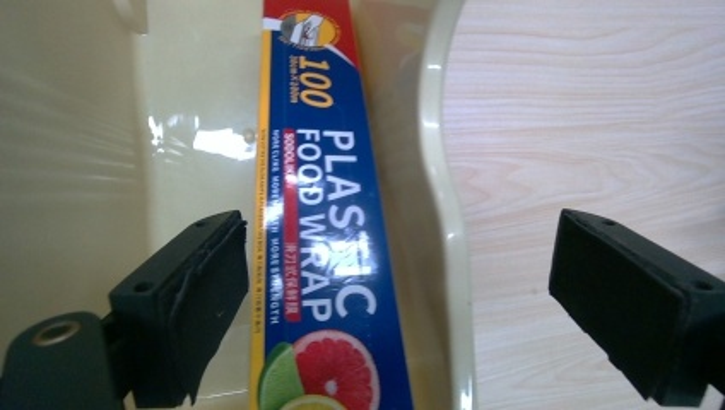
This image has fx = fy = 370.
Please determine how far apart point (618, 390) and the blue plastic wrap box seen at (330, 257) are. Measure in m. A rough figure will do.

0.36 metres.

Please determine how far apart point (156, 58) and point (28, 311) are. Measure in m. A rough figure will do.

0.18 metres.

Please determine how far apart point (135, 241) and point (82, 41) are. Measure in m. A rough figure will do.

0.11 metres.

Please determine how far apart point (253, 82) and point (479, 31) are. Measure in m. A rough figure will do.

0.18 metres.

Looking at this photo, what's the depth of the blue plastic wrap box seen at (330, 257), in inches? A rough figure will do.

5 inches.

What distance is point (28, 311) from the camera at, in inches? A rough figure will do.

5 inches.

